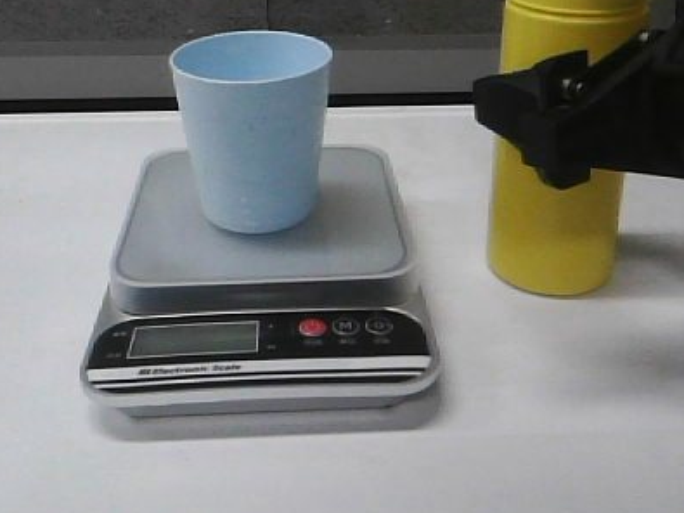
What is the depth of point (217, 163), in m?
0.391
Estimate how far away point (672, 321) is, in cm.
40.2
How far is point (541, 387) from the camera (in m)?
0.362
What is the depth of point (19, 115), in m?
0.652
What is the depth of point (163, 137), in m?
0.618
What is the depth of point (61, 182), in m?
0.548
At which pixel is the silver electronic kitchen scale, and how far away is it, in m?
(196, 314), 0.376 m
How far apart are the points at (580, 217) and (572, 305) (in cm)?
4.5
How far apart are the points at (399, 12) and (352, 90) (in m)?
0.077
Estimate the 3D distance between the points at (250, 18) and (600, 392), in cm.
38.5
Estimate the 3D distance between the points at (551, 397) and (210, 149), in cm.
18.3
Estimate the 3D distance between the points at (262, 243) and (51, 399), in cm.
11.6
